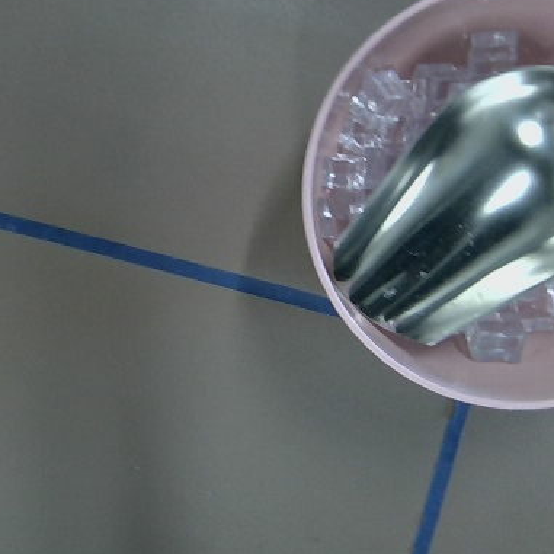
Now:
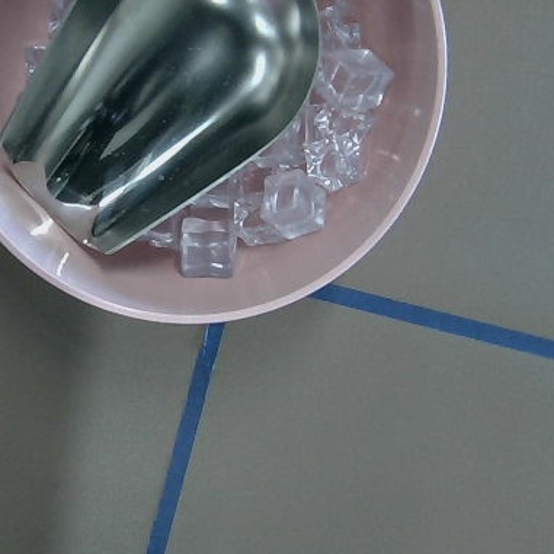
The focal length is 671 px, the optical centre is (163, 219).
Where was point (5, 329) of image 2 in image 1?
[275, 405]
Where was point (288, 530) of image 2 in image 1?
out of view
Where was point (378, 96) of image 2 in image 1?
out of view
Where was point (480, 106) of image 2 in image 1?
out of view
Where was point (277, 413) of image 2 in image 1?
[514, 475]
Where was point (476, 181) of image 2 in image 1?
out of view
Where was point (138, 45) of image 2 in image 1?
[460, 182]
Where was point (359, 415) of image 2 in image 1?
out of view
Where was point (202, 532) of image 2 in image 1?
out of view
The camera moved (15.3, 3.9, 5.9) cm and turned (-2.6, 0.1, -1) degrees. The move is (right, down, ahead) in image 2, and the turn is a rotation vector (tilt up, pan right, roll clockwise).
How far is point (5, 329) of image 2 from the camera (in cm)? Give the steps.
In image 1: (275, 405)
Lens distortion: small
Without the rotation = (275, 405) rotated by (2.6, -0.1, 1) degrees = (270, 374)
Parallax in x = 270 - 5 = 265 px
Pixels from centre = 270 - 163 = 107 px
Depth = (focal length * move right - pixels from centre * move ahead) / parallax = (671 * 15.3 - 107 * 5.9) / 265 = (10266.3 - 631.3) / 265 = 9635 / 265 = 36.4 cm
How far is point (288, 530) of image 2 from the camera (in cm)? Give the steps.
In image 1: out of view, so can't triangulate
Depth: about 36.8 cm
